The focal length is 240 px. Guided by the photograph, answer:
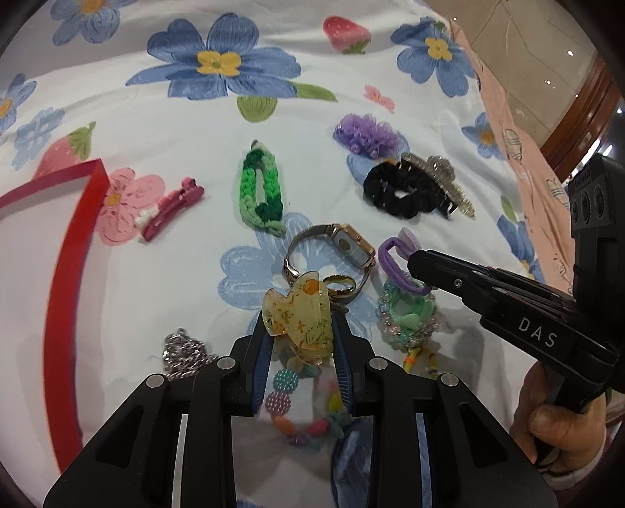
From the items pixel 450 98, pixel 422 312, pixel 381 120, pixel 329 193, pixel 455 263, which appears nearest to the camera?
pixel 455 263

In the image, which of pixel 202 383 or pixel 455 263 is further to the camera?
pixel 455 263

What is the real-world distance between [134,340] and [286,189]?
0.16 m

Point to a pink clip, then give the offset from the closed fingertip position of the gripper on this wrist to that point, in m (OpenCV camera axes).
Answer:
(172, 207), offset (-0.093, -0.071, 0.023)

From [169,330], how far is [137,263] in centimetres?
5.2

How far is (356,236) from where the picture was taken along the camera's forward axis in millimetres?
169

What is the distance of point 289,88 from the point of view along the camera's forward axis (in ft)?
0.99

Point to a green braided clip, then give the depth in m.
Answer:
(261,192), 0.179 m

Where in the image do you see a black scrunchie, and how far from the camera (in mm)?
(402, 194), 223 mm

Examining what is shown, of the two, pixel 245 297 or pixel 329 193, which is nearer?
pixel 245 297

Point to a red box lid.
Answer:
(66, 250)

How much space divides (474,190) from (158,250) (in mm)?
466

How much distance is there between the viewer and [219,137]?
20.6 cm

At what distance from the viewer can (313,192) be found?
201mm

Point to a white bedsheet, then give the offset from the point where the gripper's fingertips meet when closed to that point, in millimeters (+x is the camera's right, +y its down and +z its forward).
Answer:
(352, 70), offset (106, -425, 255)

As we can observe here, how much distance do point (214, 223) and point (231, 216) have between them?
0.045ft

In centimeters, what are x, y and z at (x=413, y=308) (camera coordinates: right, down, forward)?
(7.9, 3.6, 15.5)

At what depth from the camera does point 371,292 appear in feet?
0.55

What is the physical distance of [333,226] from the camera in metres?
0.17

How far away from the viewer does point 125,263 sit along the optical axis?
0.13 m

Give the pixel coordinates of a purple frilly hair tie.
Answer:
[365,135]

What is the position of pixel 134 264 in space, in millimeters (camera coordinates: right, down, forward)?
(-110, 4, 132)

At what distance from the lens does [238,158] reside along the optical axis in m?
0.20
